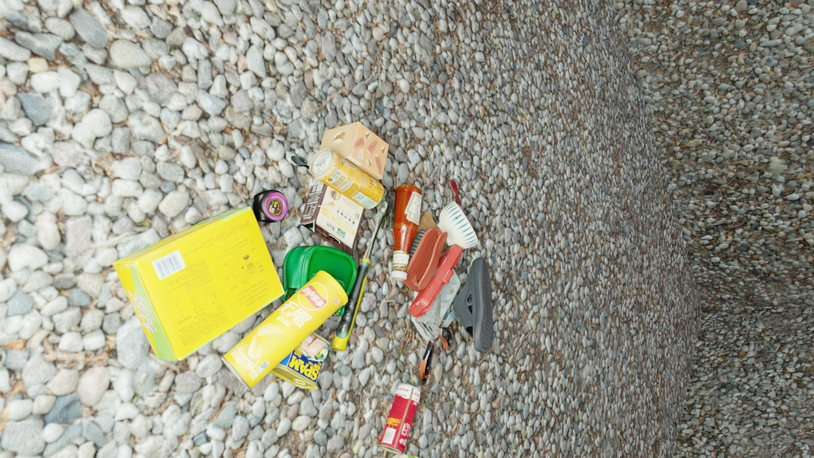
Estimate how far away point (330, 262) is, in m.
1.019
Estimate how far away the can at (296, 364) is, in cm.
101.1
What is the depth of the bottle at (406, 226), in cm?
125.1
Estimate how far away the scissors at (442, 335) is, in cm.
130.2
